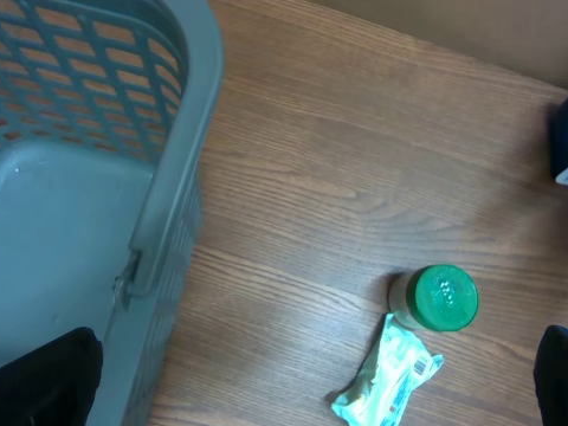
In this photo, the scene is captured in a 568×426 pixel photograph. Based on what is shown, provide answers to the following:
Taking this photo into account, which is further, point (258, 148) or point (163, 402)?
point (258, 148)

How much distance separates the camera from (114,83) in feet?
0.960

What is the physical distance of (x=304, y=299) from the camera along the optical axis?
44.2 cm

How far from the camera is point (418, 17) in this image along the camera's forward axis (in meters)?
0.517

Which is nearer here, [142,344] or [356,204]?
[142,344]

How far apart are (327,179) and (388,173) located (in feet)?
0.264

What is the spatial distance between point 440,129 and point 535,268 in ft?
0.704

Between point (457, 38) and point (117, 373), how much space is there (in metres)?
0.571

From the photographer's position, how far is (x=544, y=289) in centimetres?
45.9

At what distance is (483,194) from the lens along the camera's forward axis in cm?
48.6

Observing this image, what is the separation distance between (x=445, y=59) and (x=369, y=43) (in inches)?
4.38

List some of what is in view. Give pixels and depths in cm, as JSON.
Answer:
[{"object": "grey basket", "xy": [168, 178], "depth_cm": 17.8}]

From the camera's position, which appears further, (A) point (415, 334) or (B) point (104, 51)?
(A) point (415, 334)

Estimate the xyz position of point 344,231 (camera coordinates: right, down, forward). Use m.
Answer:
(0.074, 0.022, 0.464)

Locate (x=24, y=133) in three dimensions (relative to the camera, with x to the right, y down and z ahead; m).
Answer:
(-0.274, -0.084, 0.419)

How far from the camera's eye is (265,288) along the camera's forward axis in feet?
1.455

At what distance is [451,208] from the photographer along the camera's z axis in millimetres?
479

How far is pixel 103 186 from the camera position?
0.433 metres
